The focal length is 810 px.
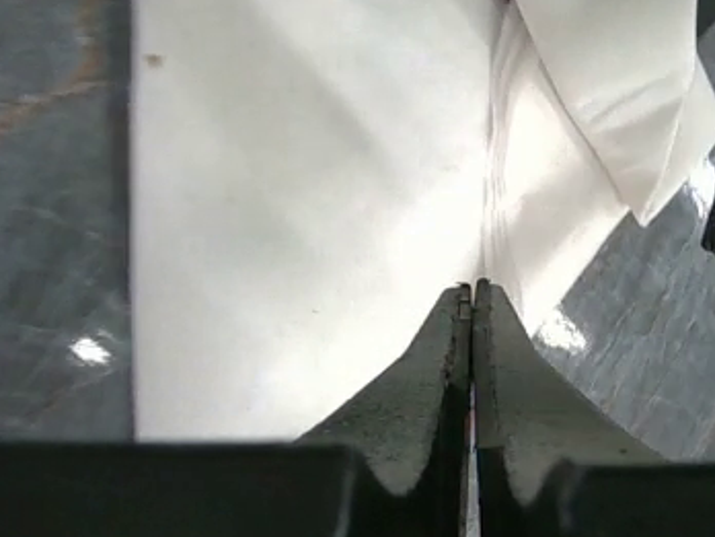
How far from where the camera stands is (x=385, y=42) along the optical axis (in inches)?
6.97

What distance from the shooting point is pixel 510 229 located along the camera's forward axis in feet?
0.69

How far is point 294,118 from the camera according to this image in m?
0.17

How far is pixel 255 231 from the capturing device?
0.587 ft

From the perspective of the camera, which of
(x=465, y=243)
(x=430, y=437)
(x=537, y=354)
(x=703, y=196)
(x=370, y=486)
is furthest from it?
(x=703, y=196)

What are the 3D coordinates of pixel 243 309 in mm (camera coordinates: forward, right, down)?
(183, -24, 9)

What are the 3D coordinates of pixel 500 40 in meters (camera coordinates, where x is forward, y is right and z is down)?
(0.190, 0.035, -0.055)

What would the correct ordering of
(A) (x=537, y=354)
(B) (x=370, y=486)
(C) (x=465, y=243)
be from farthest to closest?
(C) (x=465, y=243) > (A) (x=537, y=354) > (B) (x=370, y=486)

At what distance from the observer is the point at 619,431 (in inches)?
3.35

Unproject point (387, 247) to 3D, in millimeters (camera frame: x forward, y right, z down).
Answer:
(194, 8, -5)

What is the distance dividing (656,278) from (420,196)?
94mm

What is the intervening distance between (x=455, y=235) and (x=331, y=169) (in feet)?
0.13

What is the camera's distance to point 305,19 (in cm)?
16.8

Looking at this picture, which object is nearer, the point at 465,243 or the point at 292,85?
the point at 292,85

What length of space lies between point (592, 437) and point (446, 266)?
0.406 feet

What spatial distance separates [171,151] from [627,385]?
16.2cm

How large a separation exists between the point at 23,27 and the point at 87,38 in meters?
0.01

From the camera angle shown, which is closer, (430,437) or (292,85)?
(430,437)

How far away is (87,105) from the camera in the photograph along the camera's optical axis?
0.514ft

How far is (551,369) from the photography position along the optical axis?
104 millimetres

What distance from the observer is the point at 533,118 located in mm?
199

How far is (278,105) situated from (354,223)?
3.3 centimetres

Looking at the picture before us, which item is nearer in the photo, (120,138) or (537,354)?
(537,354)
